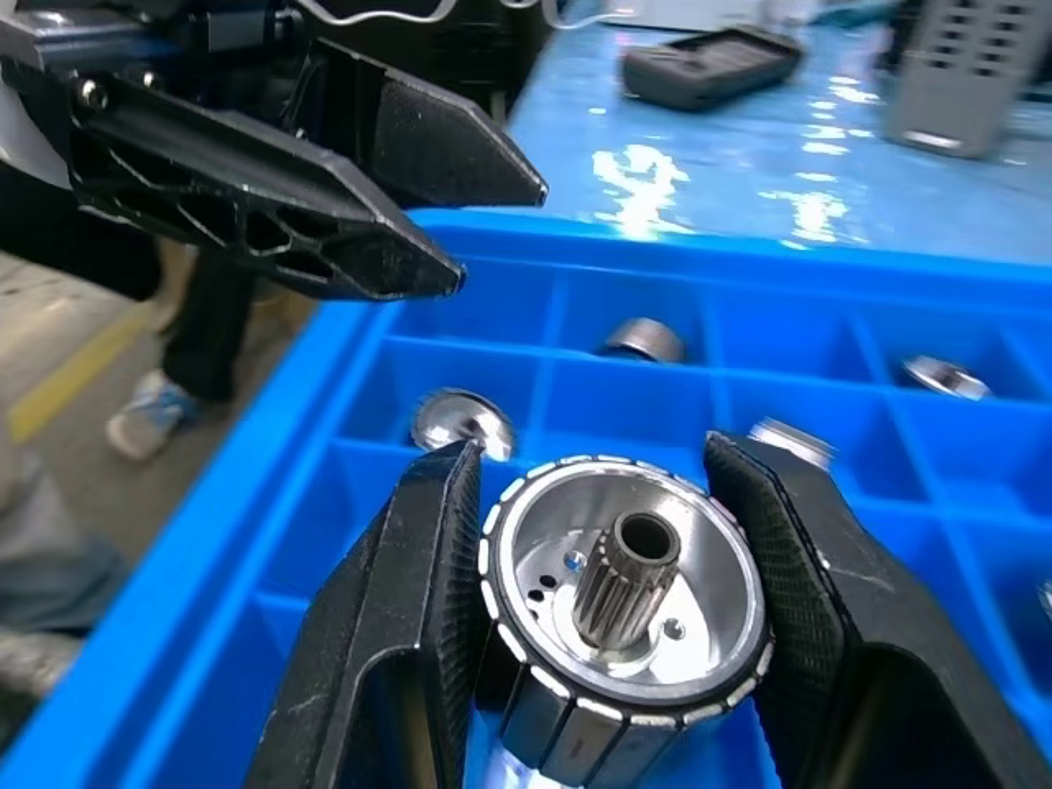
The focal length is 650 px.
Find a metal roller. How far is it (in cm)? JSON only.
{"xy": [625, 612], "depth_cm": 7.2}
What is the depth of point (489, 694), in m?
0.08
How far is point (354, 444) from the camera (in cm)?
18.2
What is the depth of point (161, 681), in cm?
11.9
